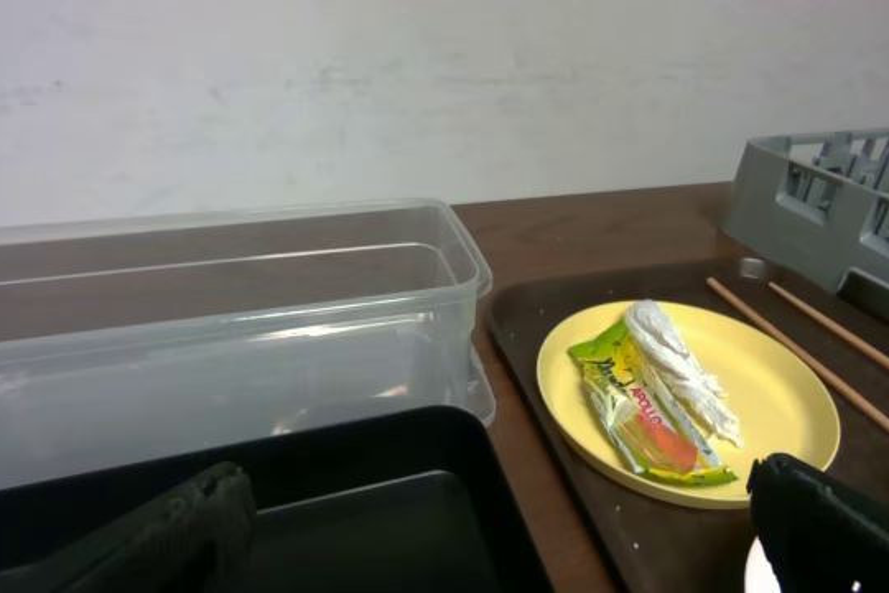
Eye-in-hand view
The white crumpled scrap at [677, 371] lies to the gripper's right.
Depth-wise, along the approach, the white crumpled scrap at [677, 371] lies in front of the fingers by 9in.
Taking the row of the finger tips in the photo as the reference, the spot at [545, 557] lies below it.
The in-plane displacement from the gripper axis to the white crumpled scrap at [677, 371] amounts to 5in right and 5in down.
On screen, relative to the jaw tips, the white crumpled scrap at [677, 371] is higher.
